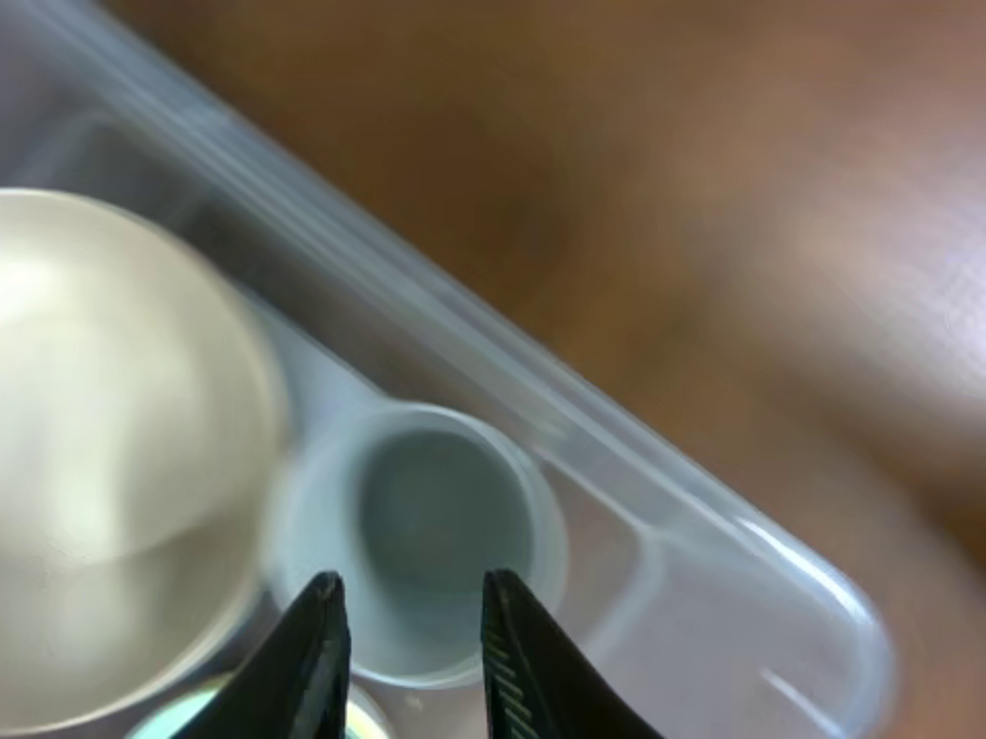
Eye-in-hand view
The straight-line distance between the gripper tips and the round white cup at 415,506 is 21.3cm.
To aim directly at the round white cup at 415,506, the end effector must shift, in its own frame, down.
